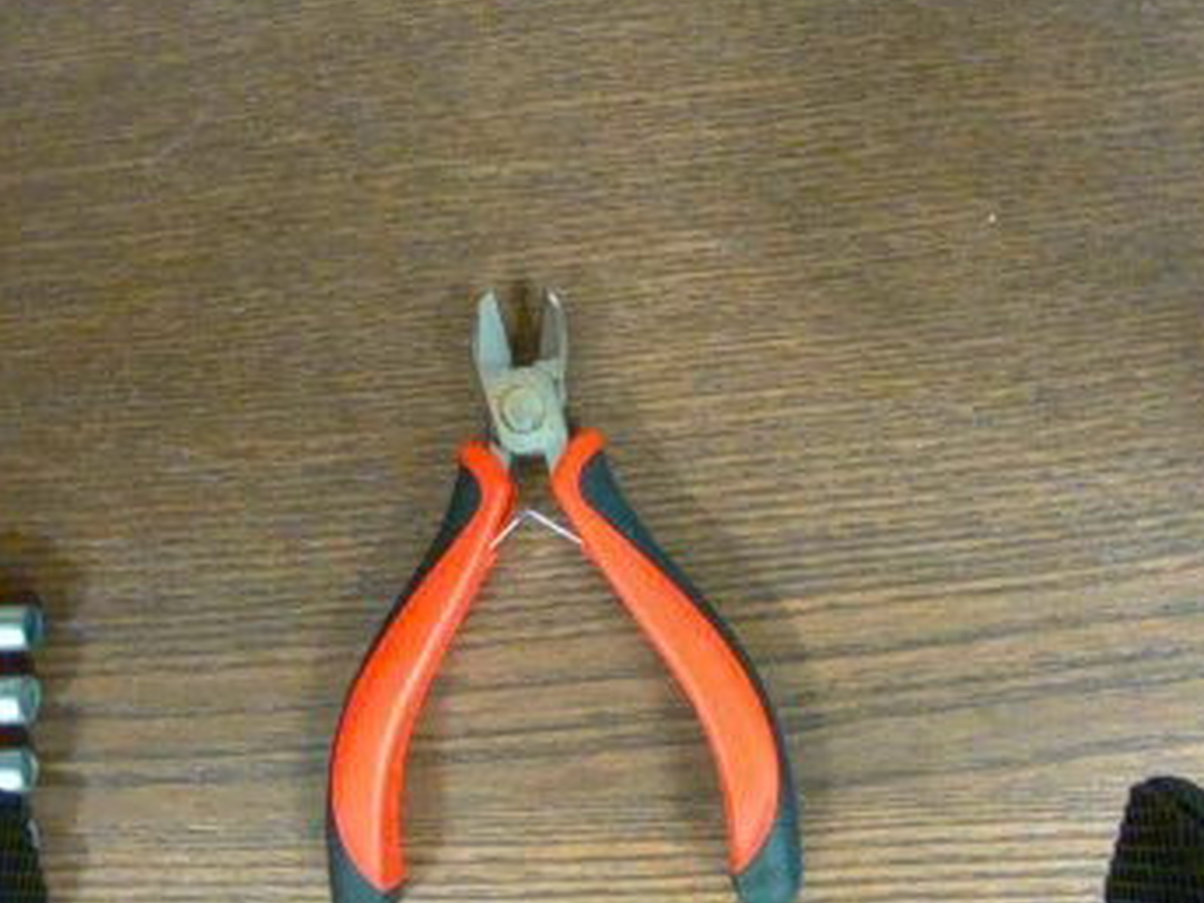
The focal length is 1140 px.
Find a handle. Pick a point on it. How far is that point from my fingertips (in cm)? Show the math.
Where the fingertips would meet: pixel (573, 846), depth: about 9.5 cm
Handle: pixel (701, 652), depth: about 18.1 cm
Ahead = object depth - fingertip depth = 18.1 - 9.5 = 8.6 cm
Right of the fingertips: about 1.9 cm
Down from the fingertips: about -0.1 cm
Distance = sqrt(ahead^2 + right^2 + down^2) = sqrt(8.6^2 + 1.9^2 + (-0.1)^2) = 8.8 cm
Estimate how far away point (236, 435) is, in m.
0.210
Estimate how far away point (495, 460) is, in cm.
19.3
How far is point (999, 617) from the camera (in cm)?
18.8
